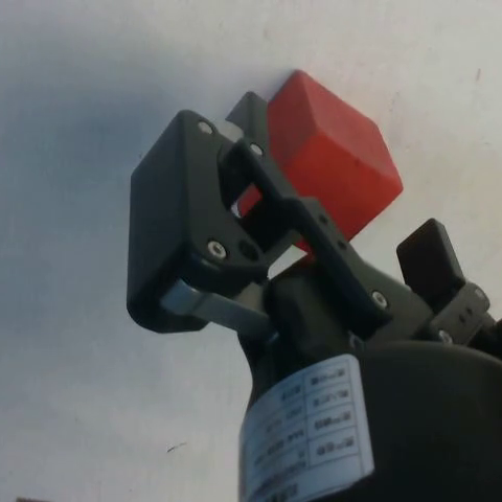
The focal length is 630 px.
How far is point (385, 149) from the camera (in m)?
0.273
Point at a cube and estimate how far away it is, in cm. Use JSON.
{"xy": [337, 157], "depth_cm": 23.7}
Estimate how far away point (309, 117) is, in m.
0.239
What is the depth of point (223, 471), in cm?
48.2
